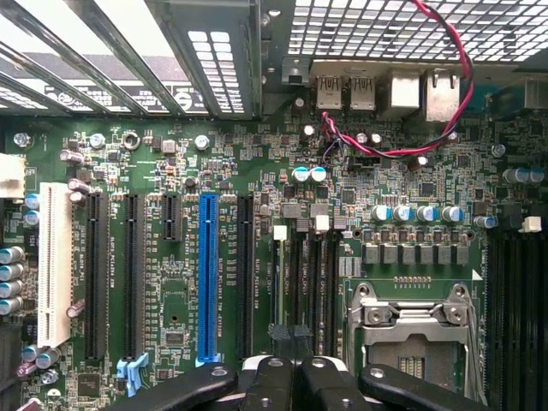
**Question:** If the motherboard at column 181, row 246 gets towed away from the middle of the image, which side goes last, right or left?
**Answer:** right

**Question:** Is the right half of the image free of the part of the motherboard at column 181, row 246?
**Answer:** yes

